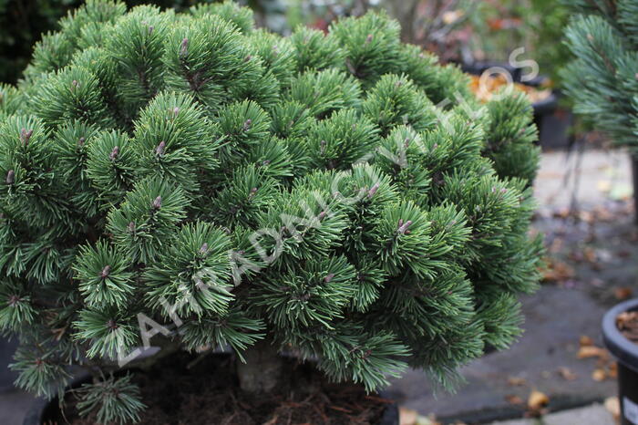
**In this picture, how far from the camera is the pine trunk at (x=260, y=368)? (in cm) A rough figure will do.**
95 centimeters.

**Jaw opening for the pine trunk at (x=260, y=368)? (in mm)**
47 millimeters.

